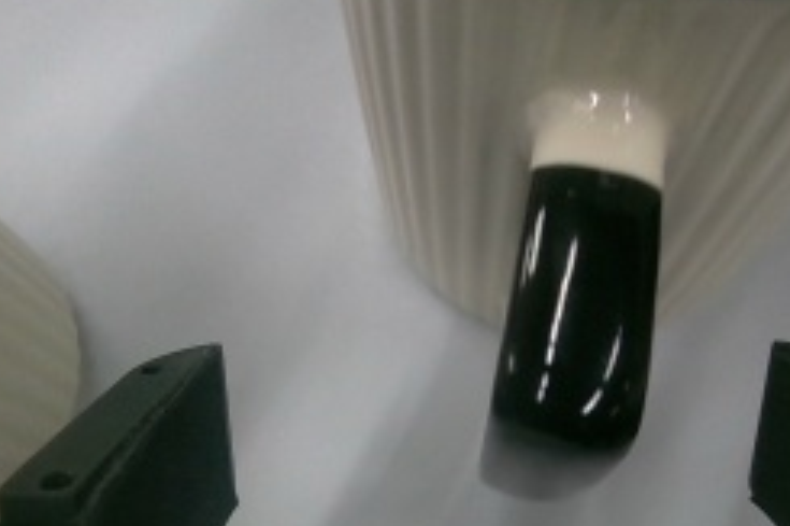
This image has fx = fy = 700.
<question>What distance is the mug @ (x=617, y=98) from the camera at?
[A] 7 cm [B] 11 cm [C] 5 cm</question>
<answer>[A] 7 cm</answer>
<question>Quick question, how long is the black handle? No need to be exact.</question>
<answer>3 cm.</answer>
